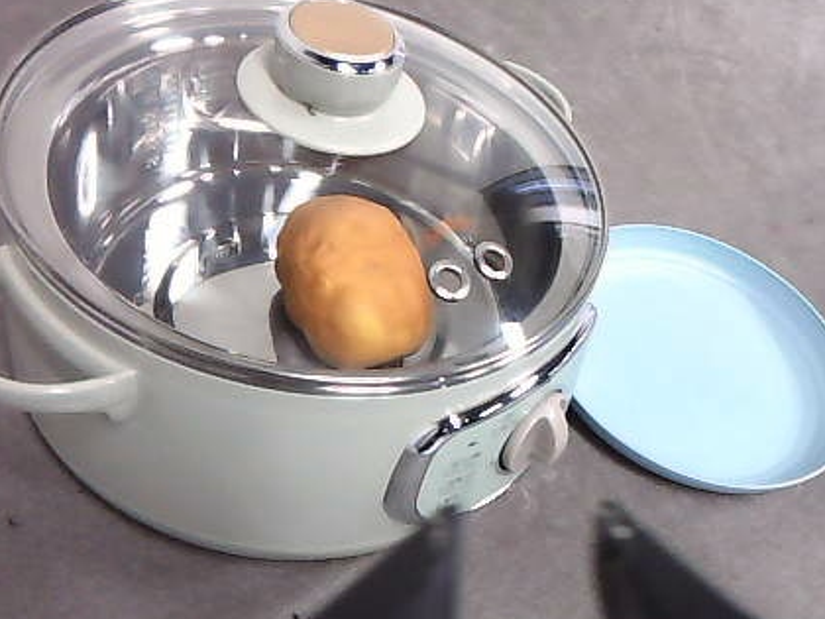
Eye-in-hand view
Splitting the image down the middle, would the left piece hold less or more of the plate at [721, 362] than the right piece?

less

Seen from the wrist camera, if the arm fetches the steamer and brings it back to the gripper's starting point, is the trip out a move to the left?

yes

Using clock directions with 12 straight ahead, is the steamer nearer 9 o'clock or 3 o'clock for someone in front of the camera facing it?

3 o'clock

